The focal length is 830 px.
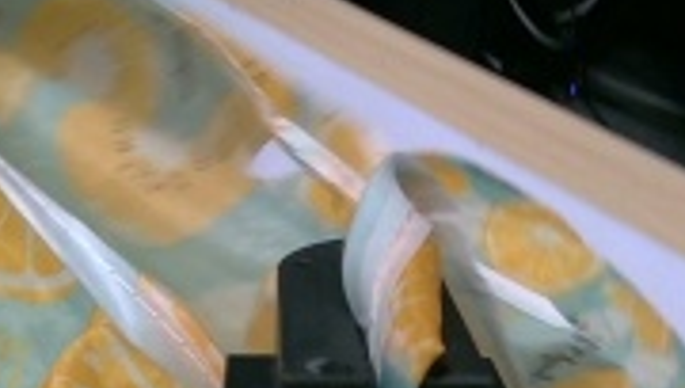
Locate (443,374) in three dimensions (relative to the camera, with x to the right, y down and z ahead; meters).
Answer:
(0.009, 0.017, 0.078)

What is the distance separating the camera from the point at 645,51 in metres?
2.003

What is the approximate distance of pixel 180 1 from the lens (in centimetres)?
54.3

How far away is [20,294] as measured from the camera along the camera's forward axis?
148 millimetres

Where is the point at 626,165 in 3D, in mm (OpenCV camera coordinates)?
(149, -14, 456)

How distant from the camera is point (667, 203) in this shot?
43.0 cm

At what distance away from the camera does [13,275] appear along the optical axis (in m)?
0.149

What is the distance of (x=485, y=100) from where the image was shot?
495mm

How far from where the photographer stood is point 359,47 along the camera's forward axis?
1.750 ft

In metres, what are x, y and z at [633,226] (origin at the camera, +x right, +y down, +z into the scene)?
(0.138, 0.016, 0.409)

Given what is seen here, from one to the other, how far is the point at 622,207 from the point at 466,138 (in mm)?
86

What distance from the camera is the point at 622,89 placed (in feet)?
6.705

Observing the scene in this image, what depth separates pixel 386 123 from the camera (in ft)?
1.479
